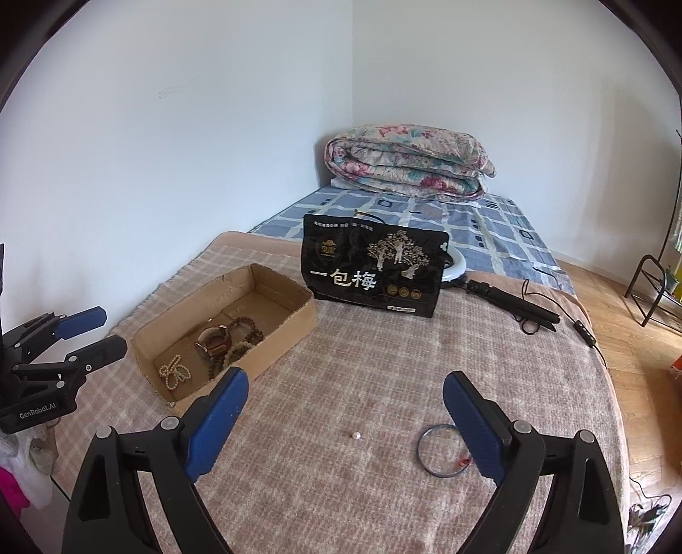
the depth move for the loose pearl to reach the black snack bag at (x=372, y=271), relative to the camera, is farther
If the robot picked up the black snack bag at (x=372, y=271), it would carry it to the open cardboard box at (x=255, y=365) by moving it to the left in the frame.
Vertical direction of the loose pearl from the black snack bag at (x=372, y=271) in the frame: down
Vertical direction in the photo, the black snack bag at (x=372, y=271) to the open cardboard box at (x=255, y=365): down.
